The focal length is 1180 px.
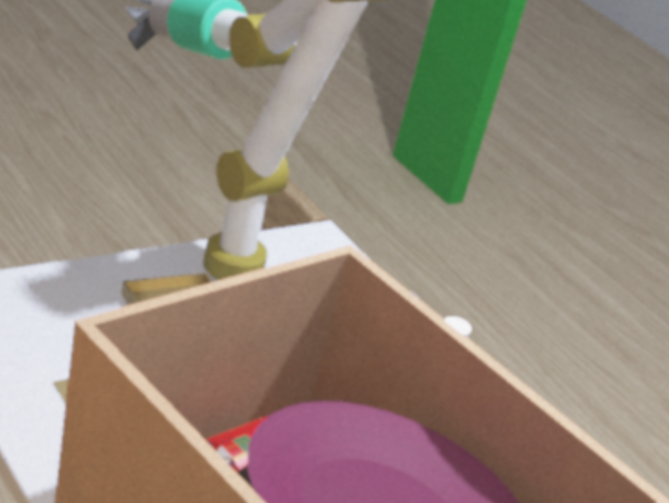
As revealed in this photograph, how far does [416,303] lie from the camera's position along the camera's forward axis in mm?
1080

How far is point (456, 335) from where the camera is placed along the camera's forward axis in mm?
1051

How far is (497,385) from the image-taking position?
1.019 metres

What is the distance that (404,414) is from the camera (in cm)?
111.8

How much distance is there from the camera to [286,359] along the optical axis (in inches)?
45.47

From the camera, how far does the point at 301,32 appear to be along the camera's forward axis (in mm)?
1286

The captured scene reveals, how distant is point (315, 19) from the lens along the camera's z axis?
4.005 feet

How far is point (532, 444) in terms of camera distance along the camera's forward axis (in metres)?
1.001

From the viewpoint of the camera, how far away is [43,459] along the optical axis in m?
1.125

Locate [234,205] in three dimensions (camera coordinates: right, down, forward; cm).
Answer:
(-11.7, -5.4, 140.0)

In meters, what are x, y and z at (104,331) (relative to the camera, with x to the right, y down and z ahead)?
(-0.186, 0.065, 0.964)
